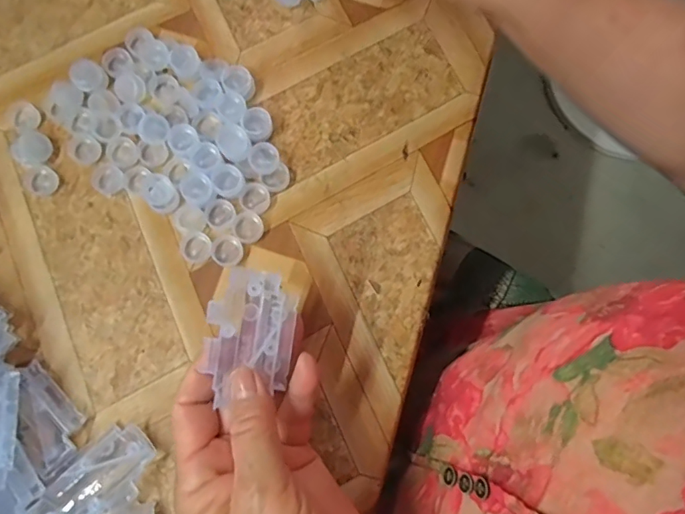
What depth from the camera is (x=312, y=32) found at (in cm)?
37.5

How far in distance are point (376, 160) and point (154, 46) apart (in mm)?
178

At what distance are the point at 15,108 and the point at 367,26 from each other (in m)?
0.260

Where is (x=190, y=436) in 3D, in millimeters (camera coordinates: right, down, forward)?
(-75, 88, 243)

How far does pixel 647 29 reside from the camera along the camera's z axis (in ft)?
0.949

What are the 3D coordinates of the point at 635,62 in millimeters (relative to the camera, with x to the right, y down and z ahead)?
(166, -111, 297)

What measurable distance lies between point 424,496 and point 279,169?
231mm

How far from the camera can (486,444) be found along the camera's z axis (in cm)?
29.8

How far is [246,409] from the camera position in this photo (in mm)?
231

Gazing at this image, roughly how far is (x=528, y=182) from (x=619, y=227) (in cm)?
22.3

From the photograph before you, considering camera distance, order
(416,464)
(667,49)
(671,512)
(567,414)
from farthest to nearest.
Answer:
1. (416,464)
2. (667,49)
3. (567,414)
4. (671,512)

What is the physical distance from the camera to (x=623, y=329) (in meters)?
0.270

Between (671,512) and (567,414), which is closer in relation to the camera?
(671,512)

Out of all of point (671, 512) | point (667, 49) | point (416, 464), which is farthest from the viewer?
point (416, 464)

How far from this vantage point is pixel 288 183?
34.3 centimetres

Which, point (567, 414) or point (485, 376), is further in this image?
point (485, 376)

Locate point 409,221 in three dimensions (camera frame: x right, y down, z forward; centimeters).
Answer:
(4.4, -2.3, 33.9)

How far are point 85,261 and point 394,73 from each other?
251mm

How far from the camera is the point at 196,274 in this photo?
0.328 m

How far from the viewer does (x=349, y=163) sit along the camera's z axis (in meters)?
0.346

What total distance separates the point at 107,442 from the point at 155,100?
22.9cm

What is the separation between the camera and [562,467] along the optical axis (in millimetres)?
242
